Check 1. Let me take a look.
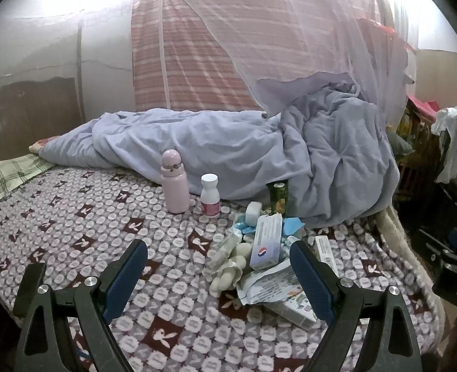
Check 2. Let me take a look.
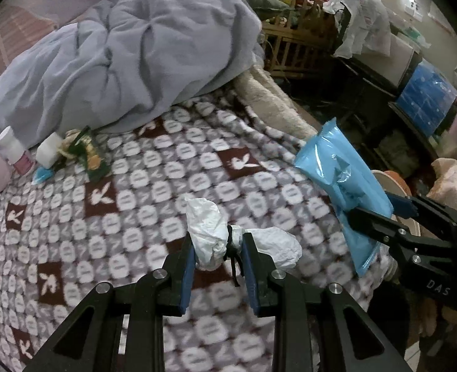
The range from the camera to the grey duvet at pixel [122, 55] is 201 millimeters.
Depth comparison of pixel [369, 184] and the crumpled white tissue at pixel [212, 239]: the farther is pixel [369, 184].
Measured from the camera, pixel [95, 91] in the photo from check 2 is 211 millimeters away.
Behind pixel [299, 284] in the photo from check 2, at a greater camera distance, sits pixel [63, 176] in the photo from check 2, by 158 millimeters.
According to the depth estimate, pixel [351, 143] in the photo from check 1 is 379 millimeters from the camera.
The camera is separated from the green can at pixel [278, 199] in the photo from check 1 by 415 millimeters.
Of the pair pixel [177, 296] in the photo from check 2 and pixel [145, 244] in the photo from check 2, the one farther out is pixel [145, 244] in the photo from check 2.
